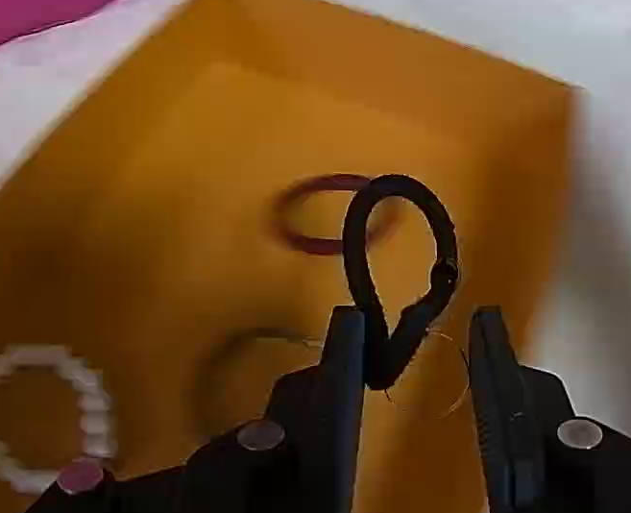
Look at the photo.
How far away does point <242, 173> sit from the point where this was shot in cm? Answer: 28.3cm
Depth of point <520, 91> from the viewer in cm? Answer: 26.5cm
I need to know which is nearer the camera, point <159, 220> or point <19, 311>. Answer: point <19, 311>
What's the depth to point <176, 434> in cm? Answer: 20.9cm
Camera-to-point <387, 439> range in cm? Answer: 21.5cm
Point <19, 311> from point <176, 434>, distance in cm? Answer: 8.7cm
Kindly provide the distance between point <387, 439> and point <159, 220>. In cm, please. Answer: 13.8cm
